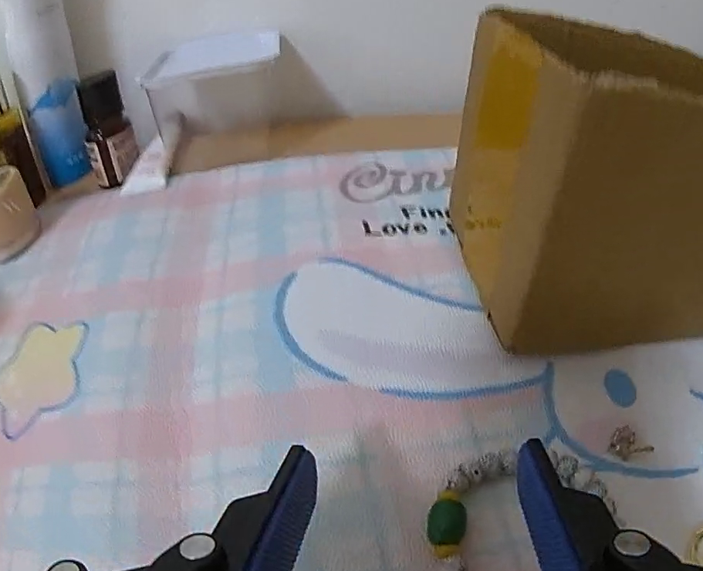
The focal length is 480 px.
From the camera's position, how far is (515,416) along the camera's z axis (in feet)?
0.537

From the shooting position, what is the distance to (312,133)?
35.2cm

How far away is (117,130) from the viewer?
29.2 centimetres

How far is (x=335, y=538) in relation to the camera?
0.436 feet

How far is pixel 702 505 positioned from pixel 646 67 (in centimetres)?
19.9

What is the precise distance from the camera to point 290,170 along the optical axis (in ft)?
0.980

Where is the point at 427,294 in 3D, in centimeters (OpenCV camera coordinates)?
(3.4, 0.4, 21.2)

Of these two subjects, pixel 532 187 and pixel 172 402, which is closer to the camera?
pixel 532 187

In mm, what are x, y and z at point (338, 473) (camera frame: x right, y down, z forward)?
(-6, 62, 150)

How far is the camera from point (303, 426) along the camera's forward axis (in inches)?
6.46

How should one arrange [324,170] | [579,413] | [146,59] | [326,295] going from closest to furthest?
1. [579,413]
2. [326,295]
3. [324,170]
4. [146,59]

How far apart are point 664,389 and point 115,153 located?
35.2cm

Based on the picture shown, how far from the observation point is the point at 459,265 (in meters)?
0.225

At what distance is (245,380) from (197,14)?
0.953 ft

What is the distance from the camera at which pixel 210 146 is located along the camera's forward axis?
34.2 centimetres

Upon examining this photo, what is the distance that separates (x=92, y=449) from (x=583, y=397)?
19.5 cm

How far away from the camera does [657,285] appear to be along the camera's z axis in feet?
0.507

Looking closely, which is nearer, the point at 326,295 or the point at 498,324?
the point at 498,324

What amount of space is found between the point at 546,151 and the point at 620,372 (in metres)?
0.106

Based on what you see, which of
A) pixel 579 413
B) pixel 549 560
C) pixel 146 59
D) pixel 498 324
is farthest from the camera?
pixel 146 59

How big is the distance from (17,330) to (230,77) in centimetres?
24.4

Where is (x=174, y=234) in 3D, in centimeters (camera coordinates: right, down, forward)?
(-10.0, -3.0, 25.4)

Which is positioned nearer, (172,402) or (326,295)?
(172,402)
